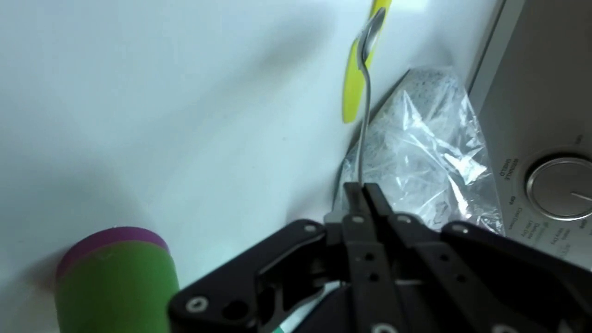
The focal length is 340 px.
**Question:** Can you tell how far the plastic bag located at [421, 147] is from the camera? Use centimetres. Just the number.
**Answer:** 32.5

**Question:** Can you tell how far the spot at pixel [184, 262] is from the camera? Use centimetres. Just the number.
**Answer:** 28.4

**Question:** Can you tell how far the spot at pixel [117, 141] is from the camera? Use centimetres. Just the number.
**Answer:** 21.5

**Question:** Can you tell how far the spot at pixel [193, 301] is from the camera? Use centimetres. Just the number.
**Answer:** 8.6

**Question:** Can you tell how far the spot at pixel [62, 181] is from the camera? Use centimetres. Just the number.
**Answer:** 20.8

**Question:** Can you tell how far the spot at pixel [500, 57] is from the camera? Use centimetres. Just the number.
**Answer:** 36.4

